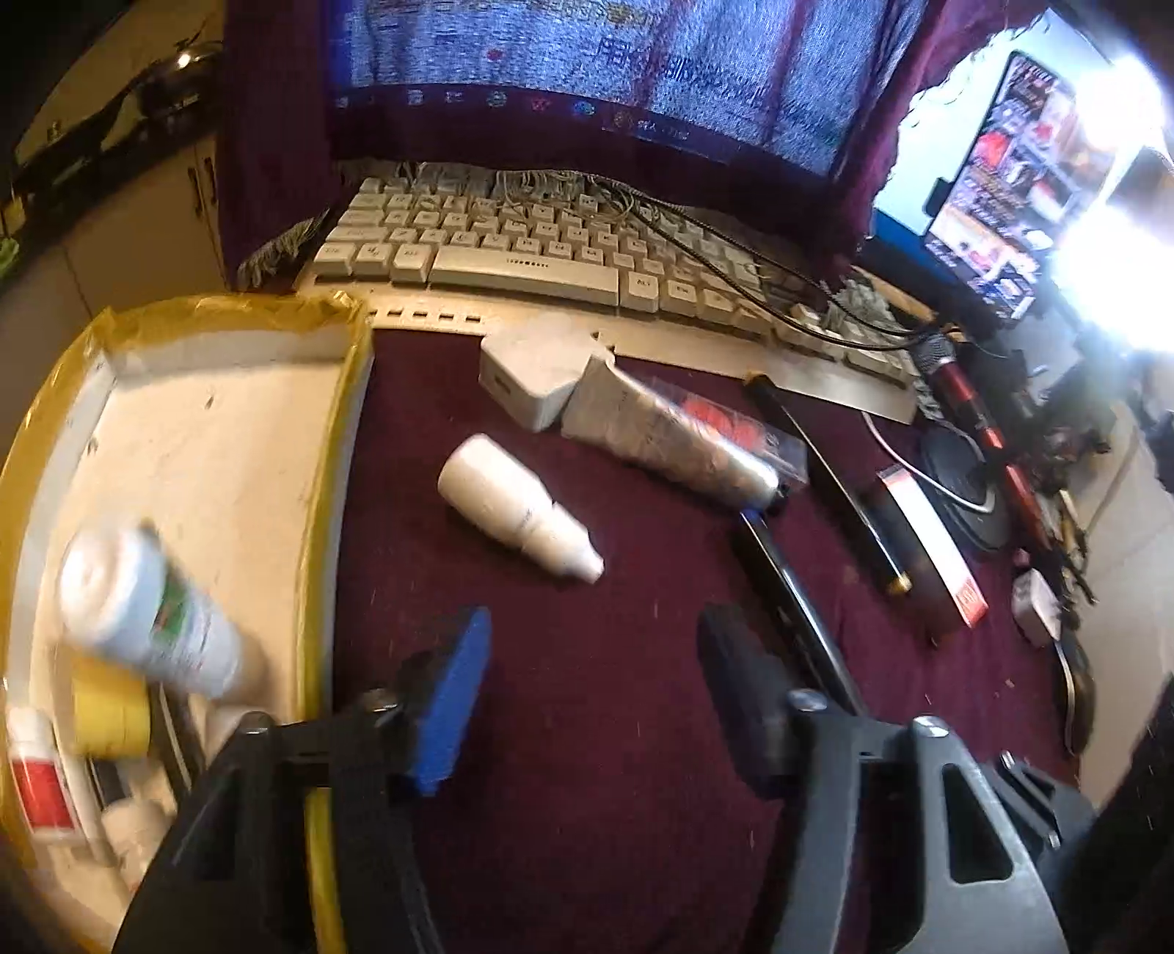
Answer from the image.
The metallic tube sits, compared with the yellow-taped box at (219, 410), to the right in the photo.
toward the keyboard at (513, 249), the camera-relative depth direction for the white dropper bottle: farther
Vertical direction in the photo, the white dropper bottle to the keyboard at (513, 249): up.
Which way the keyboard at (513, 249) moves to reach the yellow-taped box at (219, 410), left or right in the image: left.
